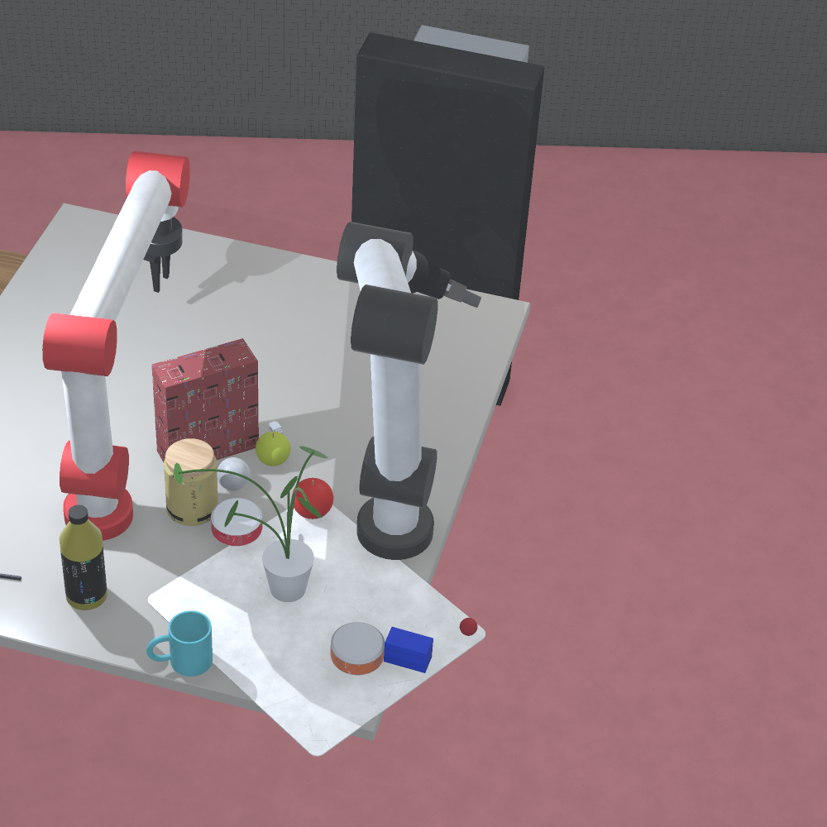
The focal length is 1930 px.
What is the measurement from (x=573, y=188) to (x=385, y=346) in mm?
2626

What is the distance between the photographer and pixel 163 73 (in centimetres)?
524.3

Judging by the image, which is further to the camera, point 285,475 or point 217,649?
point 285,475

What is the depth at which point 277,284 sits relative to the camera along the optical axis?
3.696m

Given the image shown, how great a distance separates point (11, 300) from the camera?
3.625 m

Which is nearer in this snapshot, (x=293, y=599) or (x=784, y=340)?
(x=293, y=599)

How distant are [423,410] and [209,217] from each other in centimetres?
182.7

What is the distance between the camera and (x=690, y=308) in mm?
4945

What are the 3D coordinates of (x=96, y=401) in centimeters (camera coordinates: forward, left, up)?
(300.1, 49.4, 1.9)

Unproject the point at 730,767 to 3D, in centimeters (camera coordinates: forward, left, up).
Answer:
(389.9, -64.2, -71.7)

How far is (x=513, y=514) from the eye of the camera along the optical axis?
14.382 feet

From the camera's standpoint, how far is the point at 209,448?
3.179 metres

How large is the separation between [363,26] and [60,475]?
2.373 metres

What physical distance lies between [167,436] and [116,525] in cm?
18.0

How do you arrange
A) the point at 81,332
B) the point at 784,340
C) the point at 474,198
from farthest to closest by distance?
the point at 784,340 > the point at 474,198 > the point at 81,332

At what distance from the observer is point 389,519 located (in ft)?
10.374

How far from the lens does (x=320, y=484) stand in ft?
10.571
